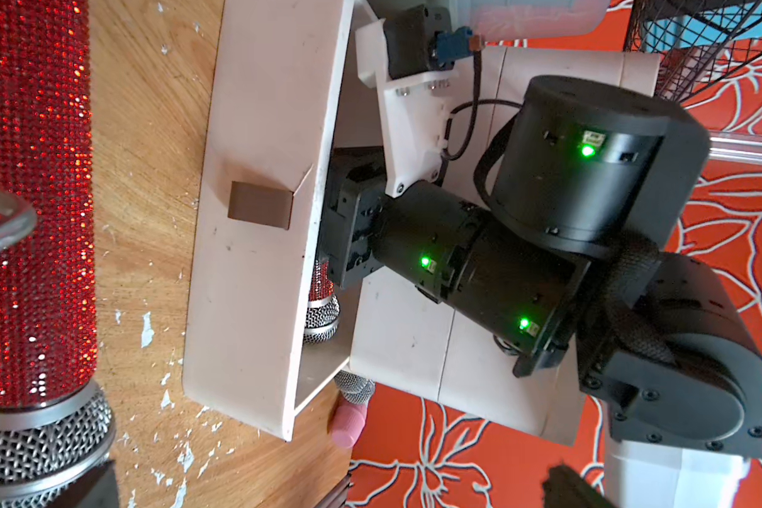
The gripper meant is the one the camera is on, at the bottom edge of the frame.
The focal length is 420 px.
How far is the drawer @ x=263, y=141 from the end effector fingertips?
7.2 inches
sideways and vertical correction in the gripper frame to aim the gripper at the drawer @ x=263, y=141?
left: 1.3 inches, up: 1.1 inches
